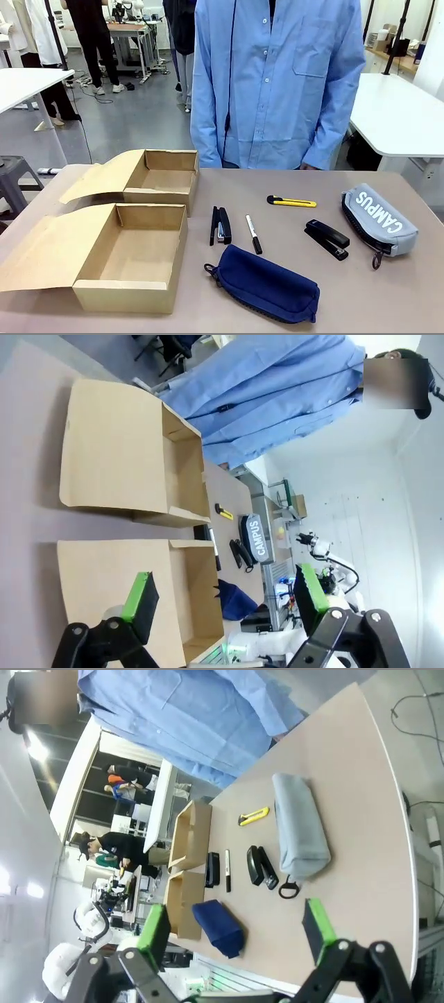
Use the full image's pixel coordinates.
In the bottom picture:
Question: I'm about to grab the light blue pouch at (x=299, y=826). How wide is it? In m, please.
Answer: 0.083

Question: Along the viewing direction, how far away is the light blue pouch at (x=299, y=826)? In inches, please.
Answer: 16.3

